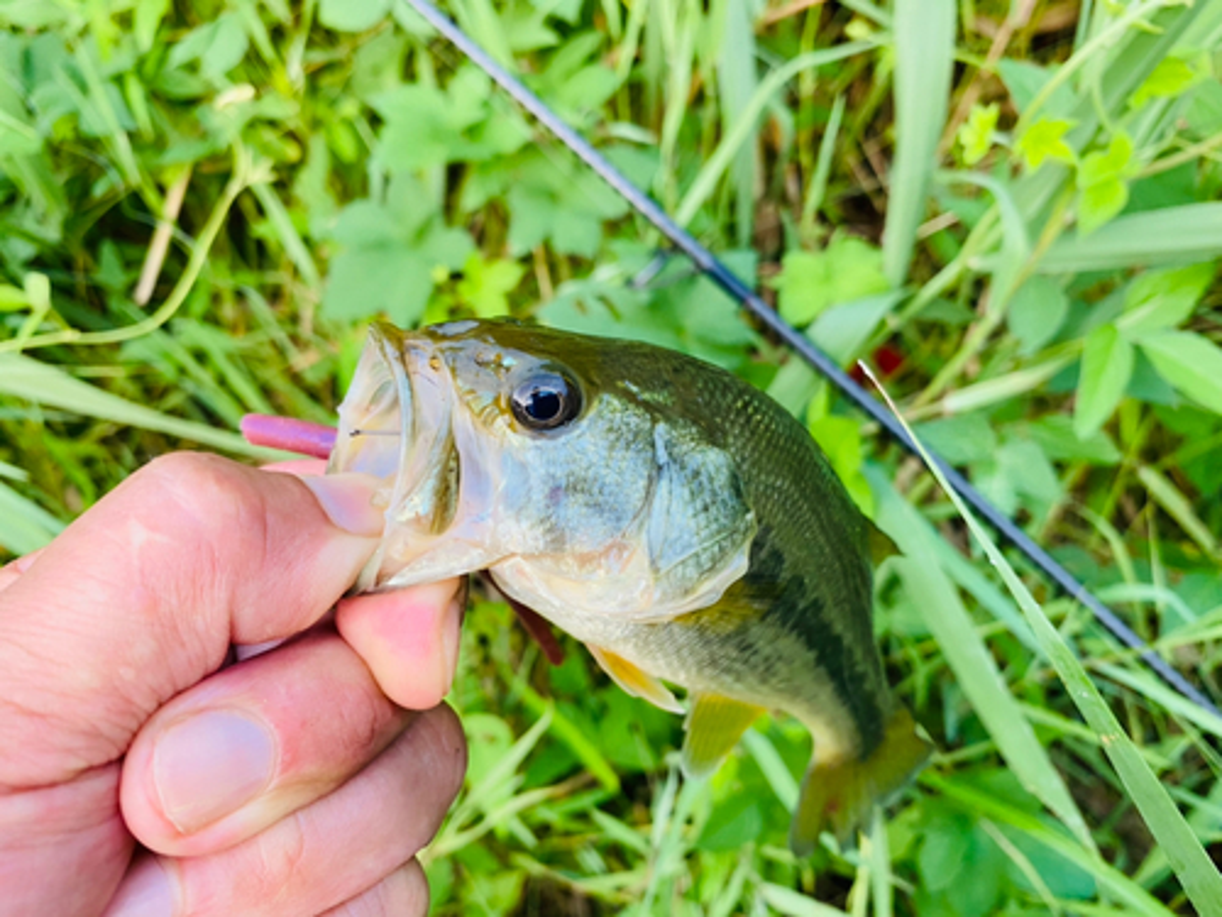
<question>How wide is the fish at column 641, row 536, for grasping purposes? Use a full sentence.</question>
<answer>Edge to edge, the fish at column 641, row 536 spans 0.039m.</answer>
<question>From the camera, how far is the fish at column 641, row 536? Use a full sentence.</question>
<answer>The fish at column 641, row 536 has a depth from the camera of 0.123m.</answer>
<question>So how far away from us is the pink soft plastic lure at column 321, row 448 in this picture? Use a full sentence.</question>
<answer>In this image, the depth of the pink soft plastic lure at column 321, row 448 is roughly 0.130m.</answer>
